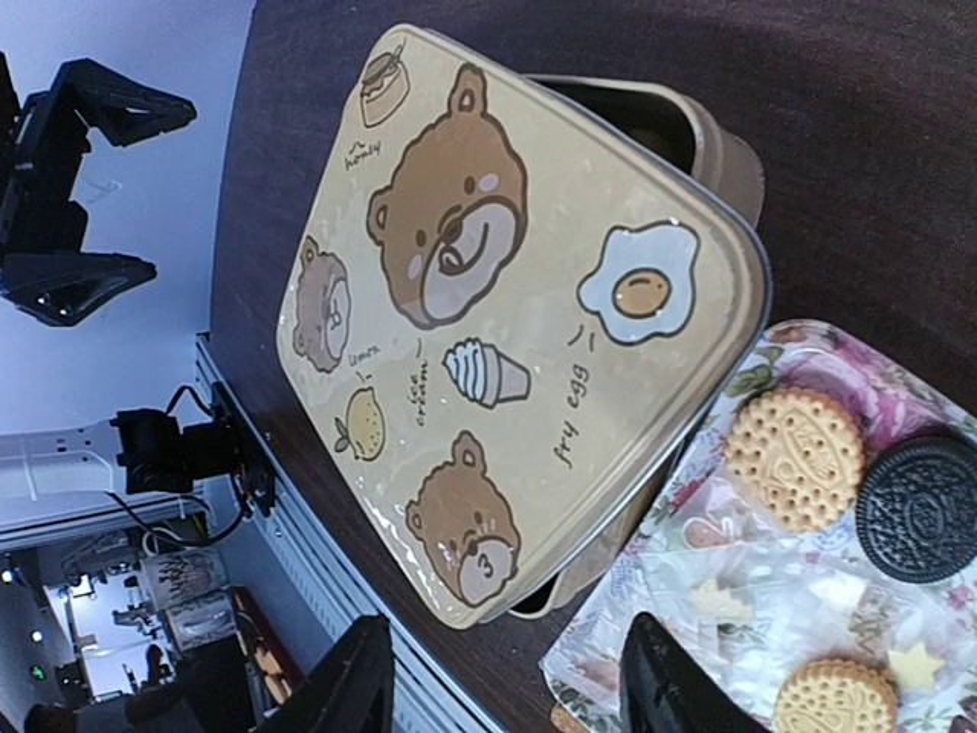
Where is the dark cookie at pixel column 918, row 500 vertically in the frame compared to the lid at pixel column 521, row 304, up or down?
Down
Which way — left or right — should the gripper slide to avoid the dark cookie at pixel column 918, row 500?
Left
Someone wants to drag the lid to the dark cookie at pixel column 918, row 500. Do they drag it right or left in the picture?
Right
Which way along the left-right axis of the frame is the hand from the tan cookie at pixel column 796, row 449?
Left
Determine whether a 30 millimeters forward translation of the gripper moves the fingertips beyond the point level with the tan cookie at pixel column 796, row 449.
No
